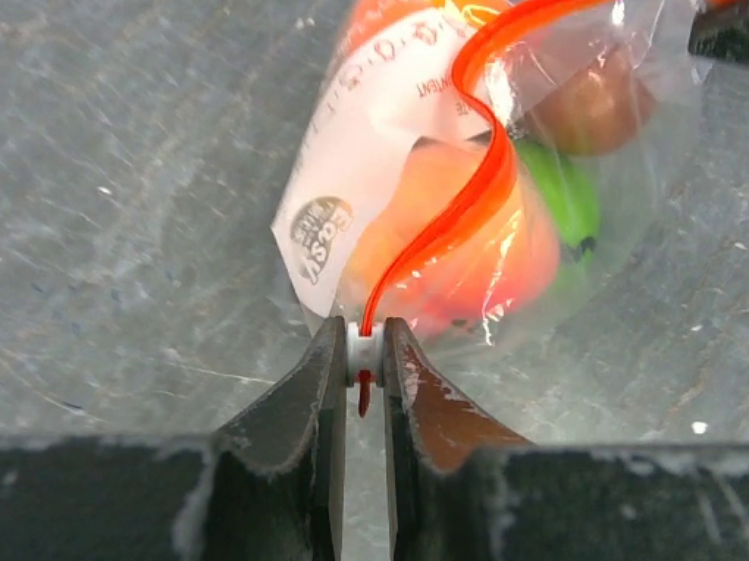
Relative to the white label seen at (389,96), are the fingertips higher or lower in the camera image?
Lower.
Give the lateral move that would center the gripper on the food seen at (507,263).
Right: 1.7in.
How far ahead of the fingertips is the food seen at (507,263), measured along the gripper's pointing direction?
1.2in.
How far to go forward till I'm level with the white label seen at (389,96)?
3.0in.
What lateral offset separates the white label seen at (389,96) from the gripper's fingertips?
Right: 0.3in.
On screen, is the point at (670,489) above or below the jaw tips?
Below.
